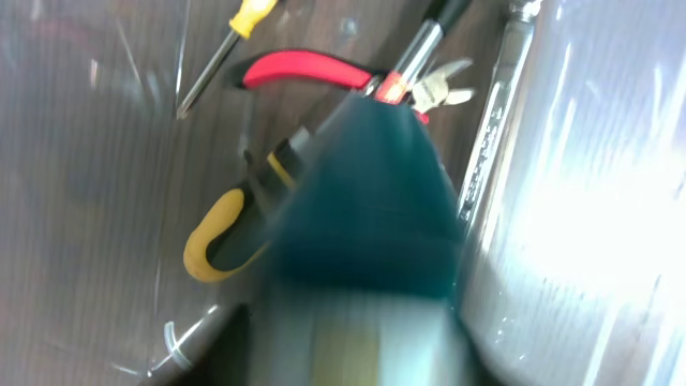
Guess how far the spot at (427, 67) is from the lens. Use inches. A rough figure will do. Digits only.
6
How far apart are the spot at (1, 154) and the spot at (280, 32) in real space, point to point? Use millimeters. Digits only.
183
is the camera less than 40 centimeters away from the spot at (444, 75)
yep
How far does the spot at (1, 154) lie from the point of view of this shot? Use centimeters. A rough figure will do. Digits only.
20
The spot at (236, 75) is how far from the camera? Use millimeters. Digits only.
172
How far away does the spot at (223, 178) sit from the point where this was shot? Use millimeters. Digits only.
179
